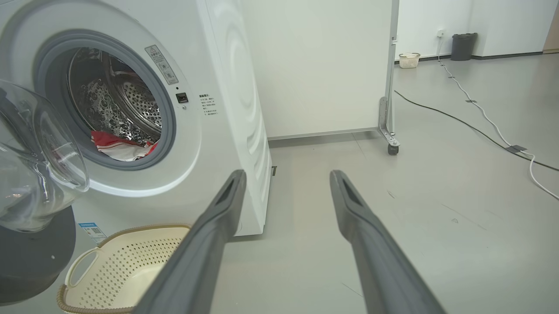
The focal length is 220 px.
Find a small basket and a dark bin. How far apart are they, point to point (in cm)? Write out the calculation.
Small basket: pixel (409, 60), depth ≈ 223.1 cm
Dark bin: pixel (462, 46), depth ≈ 210.4 cm
Gap across the image ≈ 49.5 cm
Depth gap = 223.1 - 210.4 = 12.7 cm
Total distance = sqrt(gap across the image^2 + depth gap^2) = sqrt(49.5^2 + 12.7^2) = 51.1 cm
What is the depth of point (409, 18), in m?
2.228
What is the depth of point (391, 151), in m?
0.901
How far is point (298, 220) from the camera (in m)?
0.670
